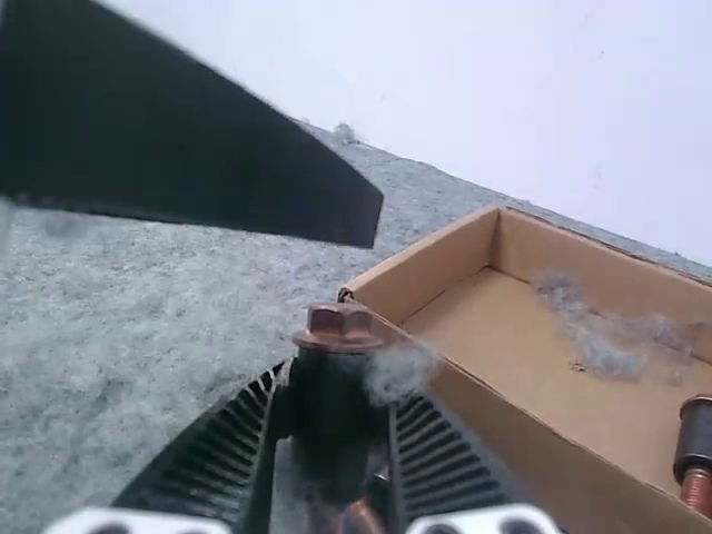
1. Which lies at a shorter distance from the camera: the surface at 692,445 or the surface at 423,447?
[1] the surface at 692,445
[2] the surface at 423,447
[2]
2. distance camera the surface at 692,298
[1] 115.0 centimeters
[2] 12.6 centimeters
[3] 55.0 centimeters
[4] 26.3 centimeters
[4]
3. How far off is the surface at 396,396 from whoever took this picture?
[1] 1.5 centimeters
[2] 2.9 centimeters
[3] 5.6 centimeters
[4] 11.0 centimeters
[4]
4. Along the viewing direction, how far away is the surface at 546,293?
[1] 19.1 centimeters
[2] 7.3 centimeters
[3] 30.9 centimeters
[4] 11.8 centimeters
[3]
